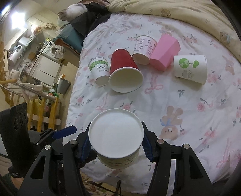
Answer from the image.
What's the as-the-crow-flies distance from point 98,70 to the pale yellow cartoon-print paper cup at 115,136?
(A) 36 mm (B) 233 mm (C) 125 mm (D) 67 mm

(B) 233 mm

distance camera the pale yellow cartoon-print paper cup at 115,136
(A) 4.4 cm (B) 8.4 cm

(B) 8.4 cm

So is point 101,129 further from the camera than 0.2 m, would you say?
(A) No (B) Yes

(A) No

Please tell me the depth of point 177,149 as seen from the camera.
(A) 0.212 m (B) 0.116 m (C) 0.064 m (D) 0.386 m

(C) 0.064 m

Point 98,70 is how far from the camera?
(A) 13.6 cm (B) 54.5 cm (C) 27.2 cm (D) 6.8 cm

(C) 27.2 cm

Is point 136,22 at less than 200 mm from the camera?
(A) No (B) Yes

(A) No

